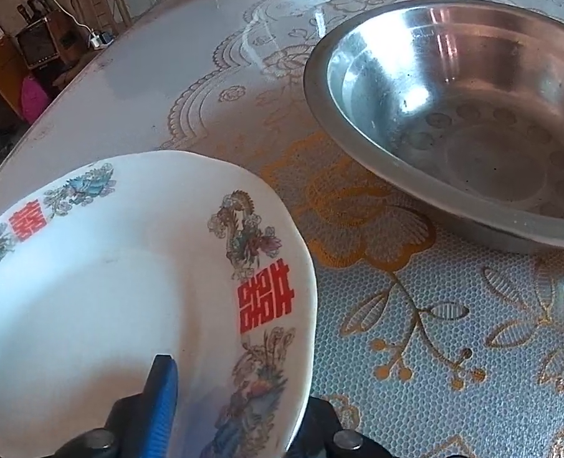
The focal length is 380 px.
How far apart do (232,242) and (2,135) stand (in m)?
3.064

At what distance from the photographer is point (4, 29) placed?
1.920 metres

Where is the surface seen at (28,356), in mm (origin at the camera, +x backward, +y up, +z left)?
(-139, -57, 114)

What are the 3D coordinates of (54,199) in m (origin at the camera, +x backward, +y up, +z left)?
(-0.175, 0.018, 0.118)

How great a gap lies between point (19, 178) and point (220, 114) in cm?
19.4

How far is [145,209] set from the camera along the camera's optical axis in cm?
16.7

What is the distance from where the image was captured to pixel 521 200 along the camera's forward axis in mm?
151

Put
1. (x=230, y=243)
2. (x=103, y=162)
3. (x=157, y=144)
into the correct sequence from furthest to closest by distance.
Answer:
(x=157, y=144)
(x=103, y=162)
(x=230, y=243)

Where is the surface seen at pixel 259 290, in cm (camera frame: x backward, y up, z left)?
(-11.8, -1.9, 0.7)

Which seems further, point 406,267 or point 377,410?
point 406,267

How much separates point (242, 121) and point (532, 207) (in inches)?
6.74

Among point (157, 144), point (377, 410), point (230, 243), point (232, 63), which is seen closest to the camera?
point (377, 410)

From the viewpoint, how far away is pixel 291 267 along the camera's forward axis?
112mm

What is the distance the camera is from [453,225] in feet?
0.457

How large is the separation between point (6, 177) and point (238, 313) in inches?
12.01

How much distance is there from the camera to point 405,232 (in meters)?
0.156

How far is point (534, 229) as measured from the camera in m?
0.085

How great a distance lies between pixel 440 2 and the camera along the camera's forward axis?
6.92 inches

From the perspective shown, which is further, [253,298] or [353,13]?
[353,13]

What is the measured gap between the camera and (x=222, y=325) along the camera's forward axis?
0.124 m

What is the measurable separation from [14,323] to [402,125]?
0.730ft

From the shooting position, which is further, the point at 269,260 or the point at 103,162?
the point at 103,162

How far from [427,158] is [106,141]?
0.729ft
